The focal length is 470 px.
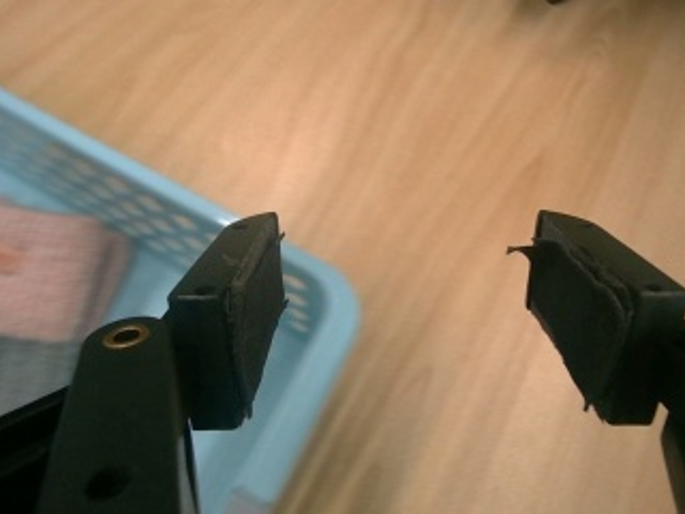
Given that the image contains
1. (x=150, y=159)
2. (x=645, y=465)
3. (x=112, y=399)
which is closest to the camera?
(x=112, y=399)

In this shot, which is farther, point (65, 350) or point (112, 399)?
point (65, 350)

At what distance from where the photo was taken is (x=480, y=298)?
23.0 cm

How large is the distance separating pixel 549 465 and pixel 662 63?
28.4 centimetres

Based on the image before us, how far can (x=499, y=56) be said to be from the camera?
30.3 cm

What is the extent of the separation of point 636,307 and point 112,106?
29.1 cm

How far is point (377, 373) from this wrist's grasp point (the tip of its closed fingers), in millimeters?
122

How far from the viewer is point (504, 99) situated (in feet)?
0.941

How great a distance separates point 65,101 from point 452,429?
10.90 inches

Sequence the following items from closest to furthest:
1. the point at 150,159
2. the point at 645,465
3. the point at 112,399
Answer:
the point at 112,399
the point at 645,465
the point at 150,159

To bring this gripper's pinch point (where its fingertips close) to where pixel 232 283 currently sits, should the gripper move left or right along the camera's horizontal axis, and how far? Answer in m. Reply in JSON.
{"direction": "left", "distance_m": 0.031}

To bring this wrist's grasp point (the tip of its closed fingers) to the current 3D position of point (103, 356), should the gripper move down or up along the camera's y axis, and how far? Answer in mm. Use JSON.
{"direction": "down", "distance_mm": 19}

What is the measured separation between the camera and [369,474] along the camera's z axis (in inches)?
7.75

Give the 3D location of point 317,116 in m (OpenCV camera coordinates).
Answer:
(-0.014, -0.083, 0.277)

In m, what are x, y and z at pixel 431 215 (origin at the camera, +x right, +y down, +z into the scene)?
(0.049, -0.023, 0.250)

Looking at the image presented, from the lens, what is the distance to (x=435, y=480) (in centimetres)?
19.6

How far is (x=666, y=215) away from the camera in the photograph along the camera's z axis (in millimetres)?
254

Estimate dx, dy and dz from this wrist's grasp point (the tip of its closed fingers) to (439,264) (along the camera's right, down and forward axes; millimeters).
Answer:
(38, 8, 131)

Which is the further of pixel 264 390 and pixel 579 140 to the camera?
pixel 579 140

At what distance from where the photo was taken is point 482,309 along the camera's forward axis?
0.228 meters

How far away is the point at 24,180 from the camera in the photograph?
0.240m

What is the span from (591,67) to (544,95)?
48 millimetres

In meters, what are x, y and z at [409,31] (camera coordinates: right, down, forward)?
(0.046, -0.153, 0.310)

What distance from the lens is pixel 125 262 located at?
23.1cm

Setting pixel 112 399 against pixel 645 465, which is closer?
pixel 112 399

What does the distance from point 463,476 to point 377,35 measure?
0.879ft

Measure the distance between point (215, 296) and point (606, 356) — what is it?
64 millimetres
